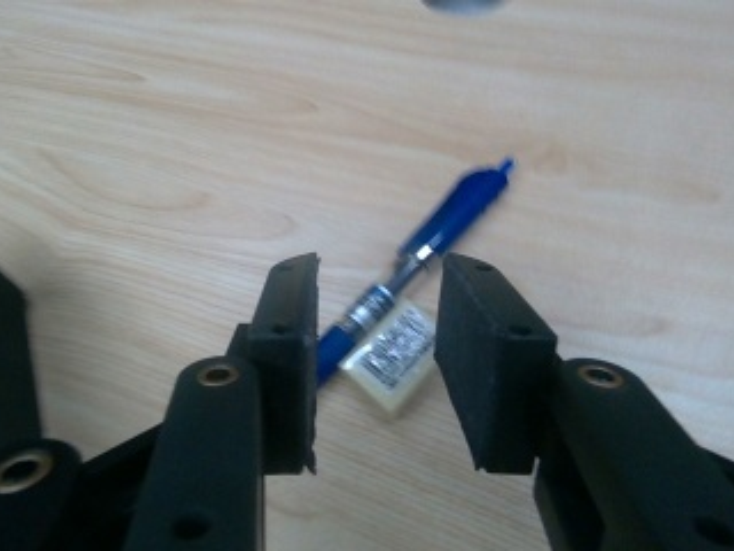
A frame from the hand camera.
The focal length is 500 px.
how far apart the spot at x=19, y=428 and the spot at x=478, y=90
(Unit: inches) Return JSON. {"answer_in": 8.5}
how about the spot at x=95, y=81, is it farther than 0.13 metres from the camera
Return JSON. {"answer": true}
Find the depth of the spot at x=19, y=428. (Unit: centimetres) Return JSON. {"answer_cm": 14.4}
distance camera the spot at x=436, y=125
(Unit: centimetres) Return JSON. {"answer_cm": 21.5}
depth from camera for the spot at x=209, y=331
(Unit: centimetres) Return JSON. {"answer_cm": 17.8}
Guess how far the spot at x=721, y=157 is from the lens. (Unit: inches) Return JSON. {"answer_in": 7.7}
